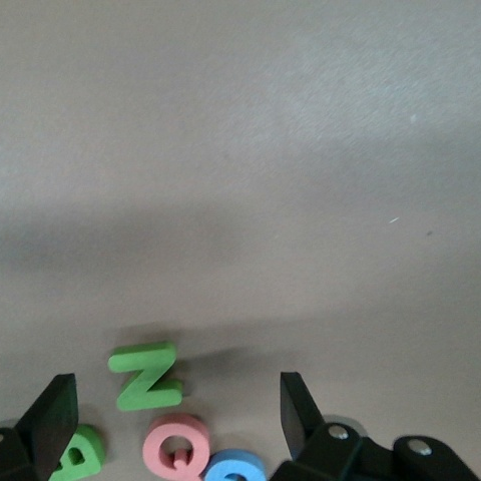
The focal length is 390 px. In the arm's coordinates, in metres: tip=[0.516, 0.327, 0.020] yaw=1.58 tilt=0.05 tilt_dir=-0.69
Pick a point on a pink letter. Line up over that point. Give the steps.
Pink letter: pixel (184, 465)
Where the gripper would land: (182, 356)
Gap right in the picture ≈ 0.000 m
Gap up in the picture ≈ -0.055 m
Picture right, in the arm's axes = (cos(yaw), sin(yaw)) = (cos(1.58), sin(1.58)) = (-0.009, 1.000)
Picture up, in the arm's axes = (-sin(yaw), cos(yaw)) = (-1.000, -0.009)
Move = gap right × picture right + gap up × picture up = 0.000 × (-0.009, 1.000) + (-0.055) × (-1.000, -0.009) = (0.055, 0.000) m
New position = tip + move = (0.516, 0.327) + (0.055, 0.000) = (0.571, 0.327) m
Distance to move = √(0.055² + 0.000²) = 0.055 m
Lined up already (within 0.02 m)? 0.055 ≥ 0.02, so no
